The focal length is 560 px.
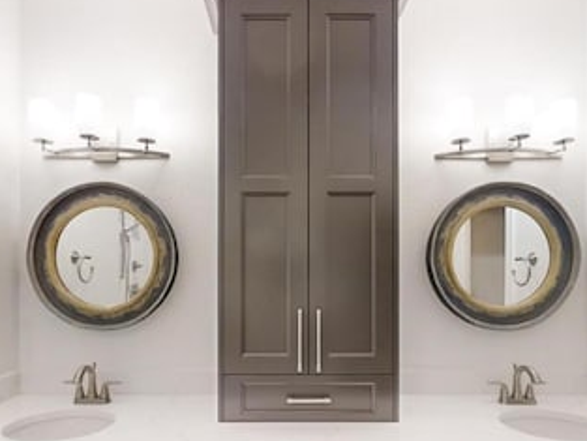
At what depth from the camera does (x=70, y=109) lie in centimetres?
238

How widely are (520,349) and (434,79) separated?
1.20m

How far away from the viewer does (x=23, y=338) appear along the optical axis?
7.58 ft

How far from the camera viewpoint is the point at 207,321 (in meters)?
2.34

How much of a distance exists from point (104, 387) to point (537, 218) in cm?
189

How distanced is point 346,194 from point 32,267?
4.31ft

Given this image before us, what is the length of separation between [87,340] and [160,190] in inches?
27.9

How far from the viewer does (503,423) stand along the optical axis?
79.7 inches

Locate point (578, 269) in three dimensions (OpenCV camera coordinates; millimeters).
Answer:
(1155, 203, 2289)

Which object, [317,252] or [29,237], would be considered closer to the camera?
[317,252]

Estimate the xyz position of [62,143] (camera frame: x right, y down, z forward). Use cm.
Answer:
(-96, -31, 232)

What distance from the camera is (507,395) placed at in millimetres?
2204

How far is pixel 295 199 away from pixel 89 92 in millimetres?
1094

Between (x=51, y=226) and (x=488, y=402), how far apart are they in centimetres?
192

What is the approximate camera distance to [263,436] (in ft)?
5.70

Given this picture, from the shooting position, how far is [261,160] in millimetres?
1949

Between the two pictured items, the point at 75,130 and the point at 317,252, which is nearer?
the point at 317,252

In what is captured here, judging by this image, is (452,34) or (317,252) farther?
(452,34)

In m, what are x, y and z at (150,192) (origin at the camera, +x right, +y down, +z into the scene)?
(-0.60, -0.11, 2.36)

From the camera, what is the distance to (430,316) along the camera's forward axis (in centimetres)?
235

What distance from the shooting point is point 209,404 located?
219 centimetres
